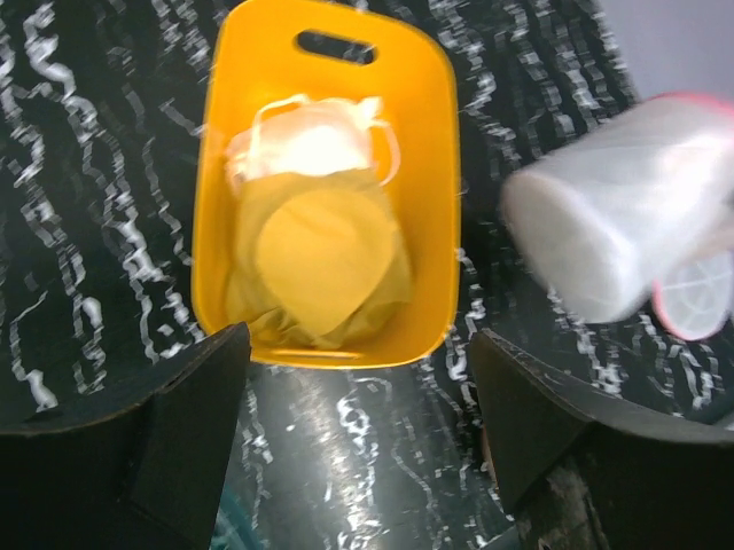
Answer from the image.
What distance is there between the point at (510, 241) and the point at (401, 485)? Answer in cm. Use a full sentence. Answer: In the real scene, the point at (510, 241) and the point at (401, 485) are separated by 30.7 centimetres, point to point.
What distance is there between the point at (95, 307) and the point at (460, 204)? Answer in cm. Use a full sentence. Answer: In the real scene, the point at (95, 307) and the point at (460, 204) are separated by 39.8 centimetres, point to point.
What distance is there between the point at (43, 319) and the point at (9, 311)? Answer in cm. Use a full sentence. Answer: In the real scene, the point at (43, 319) and the point at (9, 311) are separated by 2.6 centimetres, point to point.
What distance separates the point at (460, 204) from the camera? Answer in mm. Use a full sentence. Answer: The camera sees the point at (460, 204) at a depth of 534 millimetres.
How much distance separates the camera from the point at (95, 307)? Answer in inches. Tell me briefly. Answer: The point at (95, 307) is at a depth of 15.8 inches.
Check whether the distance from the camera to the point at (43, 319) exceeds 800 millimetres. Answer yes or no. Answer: no
